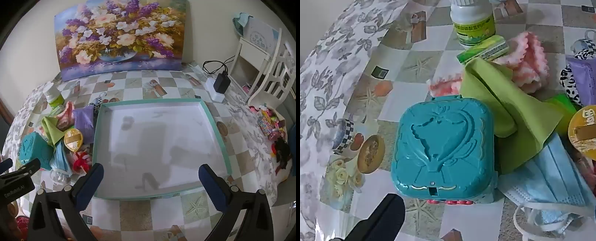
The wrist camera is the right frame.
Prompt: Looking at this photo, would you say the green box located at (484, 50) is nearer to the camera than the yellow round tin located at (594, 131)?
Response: nope

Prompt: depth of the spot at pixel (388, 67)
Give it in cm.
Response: 35.6 centimeters

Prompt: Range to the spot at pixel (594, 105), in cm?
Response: 17.4 centimeters

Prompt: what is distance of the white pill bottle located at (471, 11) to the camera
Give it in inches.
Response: 10.5 inches

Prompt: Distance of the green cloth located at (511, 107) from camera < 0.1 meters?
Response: nope

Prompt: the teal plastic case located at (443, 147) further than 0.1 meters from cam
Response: yep

